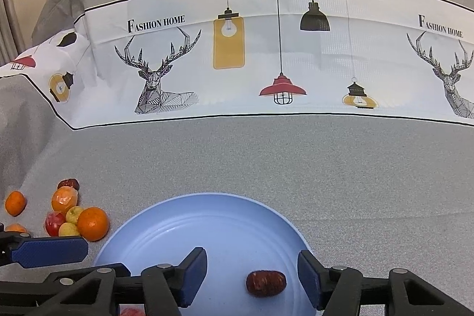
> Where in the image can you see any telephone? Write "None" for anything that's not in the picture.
None
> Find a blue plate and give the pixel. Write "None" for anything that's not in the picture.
<200, 223>
